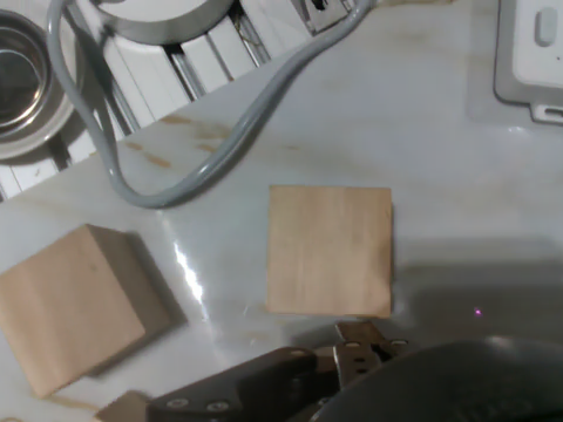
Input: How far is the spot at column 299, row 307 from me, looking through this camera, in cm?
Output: 24.6 centimetres.
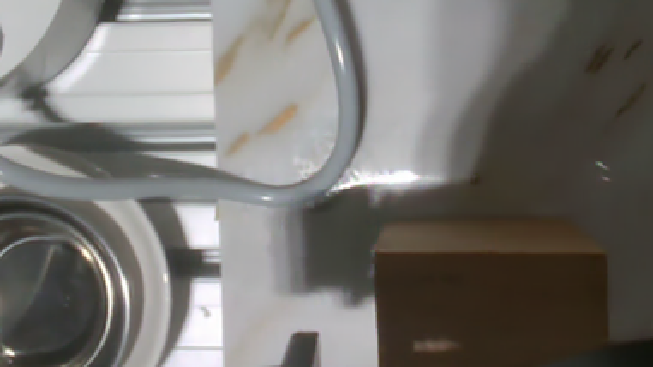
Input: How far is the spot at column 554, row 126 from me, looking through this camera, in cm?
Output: 25.3 centimetres.
